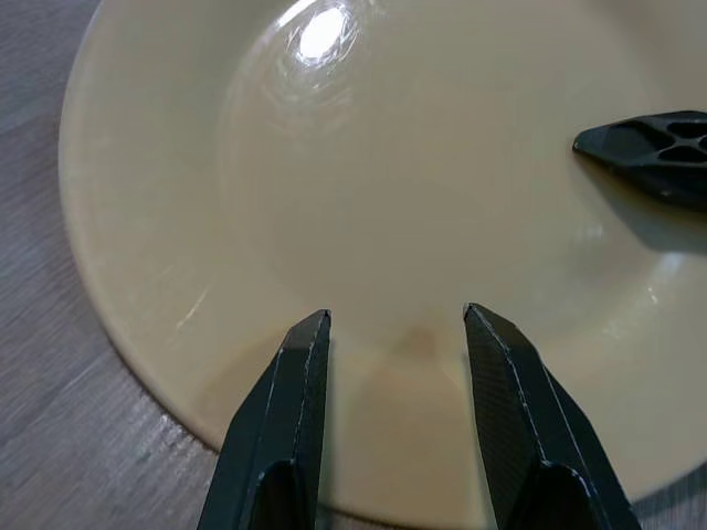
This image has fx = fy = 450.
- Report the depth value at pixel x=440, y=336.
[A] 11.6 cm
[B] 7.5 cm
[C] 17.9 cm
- A
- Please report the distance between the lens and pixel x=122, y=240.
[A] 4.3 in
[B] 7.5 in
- A
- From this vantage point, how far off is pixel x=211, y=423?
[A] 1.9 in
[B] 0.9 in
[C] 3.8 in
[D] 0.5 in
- C
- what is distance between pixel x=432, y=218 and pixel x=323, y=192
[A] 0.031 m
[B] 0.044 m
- A
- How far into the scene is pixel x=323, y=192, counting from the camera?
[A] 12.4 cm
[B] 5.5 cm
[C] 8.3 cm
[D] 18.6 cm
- A
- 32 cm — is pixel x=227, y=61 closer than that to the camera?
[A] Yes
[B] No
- A
